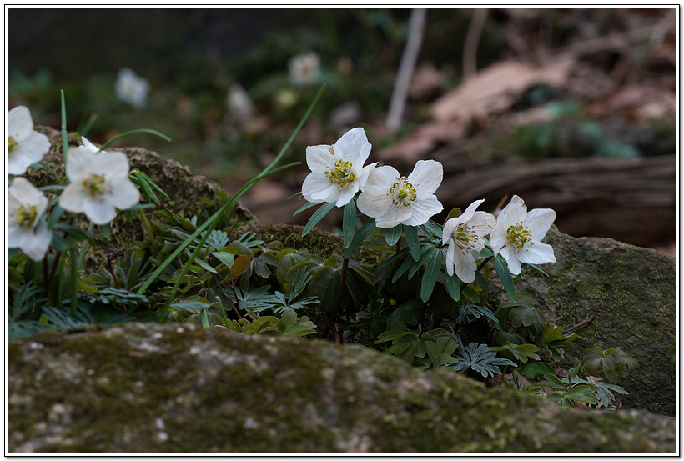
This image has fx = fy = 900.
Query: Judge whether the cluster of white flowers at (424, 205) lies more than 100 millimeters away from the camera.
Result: yes
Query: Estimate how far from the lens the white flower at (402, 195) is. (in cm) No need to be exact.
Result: about 24 centimeters
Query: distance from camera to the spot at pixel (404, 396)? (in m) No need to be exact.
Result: about 0.21 meters
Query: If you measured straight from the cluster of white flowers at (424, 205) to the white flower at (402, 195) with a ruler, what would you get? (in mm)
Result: about 7 millimeters
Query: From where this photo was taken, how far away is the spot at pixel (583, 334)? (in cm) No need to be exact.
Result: about 29 centimeters
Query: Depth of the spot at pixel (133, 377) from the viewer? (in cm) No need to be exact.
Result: about 20 centimeters
